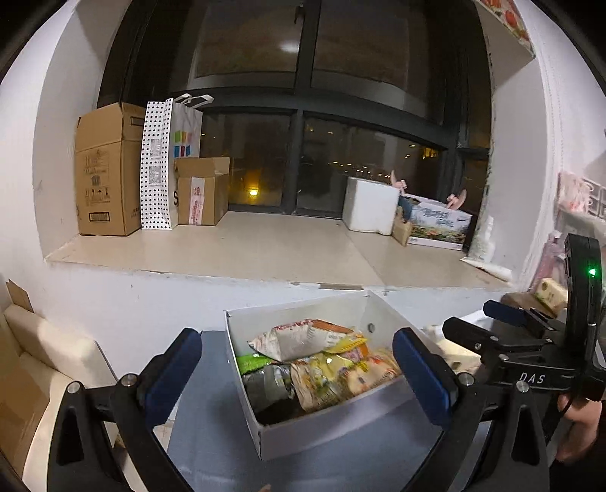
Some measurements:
the spot at pixel (x=450, y=210) observed depth:
28.0 in
depth diff the spot at pixel (x=267, y=245) - the spot at pixel (x=250, y=288):
6.2 in
distance from the spot at pixel (x=450, y=210) to the spot at pixel (x=319, y=448):
33.1 in
farther of the spot at pixel (x=308, y=163) and the spot at pixel (x=378, y=436):
the spot at pixel (x=308, y=163)
